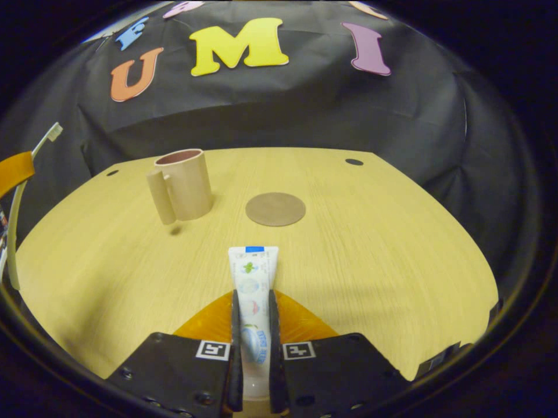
[request] Kindly provide the distance between the desktop at (379, 249) and the cup at (182, 186). Use mm.
[reply] 269
[request] Depth estimate for the cup at (182, 186), please. Use mm.
[reply] 220
[request] Estimate the distance between the camera and the spot at pixel (169, 196). Use mm.
[reply] 223
[request] Report the point-to-point distance between the spot at pixel (296, 205) and the coaster at (275, 209). Use mm.
[reply] 33
[request] Give me the depth of the white toothpaste tube at (253, 276). Use mm.
[reply] 142
[request] Find which of the desktop at (379, 249) and the coaster at (275, 209) lies farther from the camera.
[reply] coaster
[request] camera to the spot at pixel (175, 284) distance pls
Use mm.
[reply] 157
